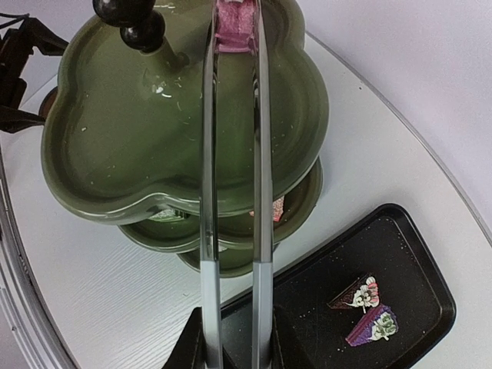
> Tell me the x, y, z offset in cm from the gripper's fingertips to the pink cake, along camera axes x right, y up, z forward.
(-0.2, 12.2, 0.5)
